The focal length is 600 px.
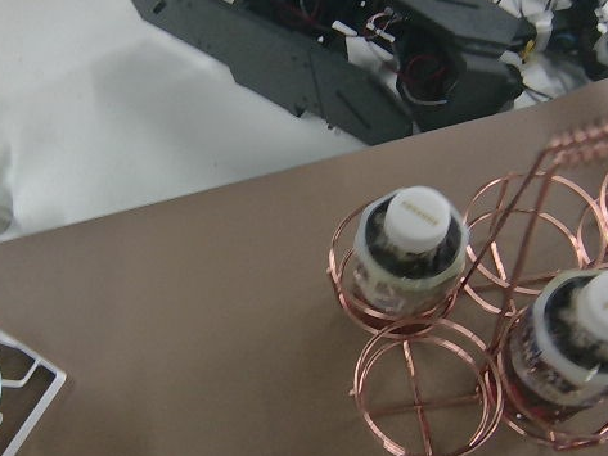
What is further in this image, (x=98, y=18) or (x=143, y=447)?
(x=98, y=18)

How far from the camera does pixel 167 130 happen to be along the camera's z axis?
0.662 m

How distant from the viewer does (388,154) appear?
522 millimetres

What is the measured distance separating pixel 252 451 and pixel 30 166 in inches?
17.26

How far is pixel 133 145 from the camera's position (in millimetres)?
660

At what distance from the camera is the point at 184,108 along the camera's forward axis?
67.2 centimetres

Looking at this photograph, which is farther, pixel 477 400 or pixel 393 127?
pixel 393 127

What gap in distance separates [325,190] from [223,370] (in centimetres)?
17.4

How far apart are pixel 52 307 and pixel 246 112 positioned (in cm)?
28.9

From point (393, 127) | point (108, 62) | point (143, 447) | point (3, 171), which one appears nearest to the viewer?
point (143, 447)

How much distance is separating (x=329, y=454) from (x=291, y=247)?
0.167m

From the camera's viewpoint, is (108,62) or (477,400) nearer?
(477,400)

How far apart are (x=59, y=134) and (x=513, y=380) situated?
562mm

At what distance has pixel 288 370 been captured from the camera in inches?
17.69

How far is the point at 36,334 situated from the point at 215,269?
6.60 inches

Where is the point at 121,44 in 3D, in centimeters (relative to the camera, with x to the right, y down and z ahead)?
(-22.5, -22.7, 73.5)

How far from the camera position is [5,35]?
2.563 ft

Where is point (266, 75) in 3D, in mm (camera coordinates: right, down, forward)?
(-39, -159, 627)

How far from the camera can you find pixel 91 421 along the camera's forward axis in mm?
460

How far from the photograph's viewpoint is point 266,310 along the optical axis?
1.560 ft

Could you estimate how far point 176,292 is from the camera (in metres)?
0.497

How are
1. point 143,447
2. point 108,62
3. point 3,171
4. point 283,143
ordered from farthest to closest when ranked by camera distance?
point 108,62 > point 3,171 > point 283,143 > point 143,447

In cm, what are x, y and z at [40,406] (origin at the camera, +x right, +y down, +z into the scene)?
(-21.4, 14.6, 47.1)
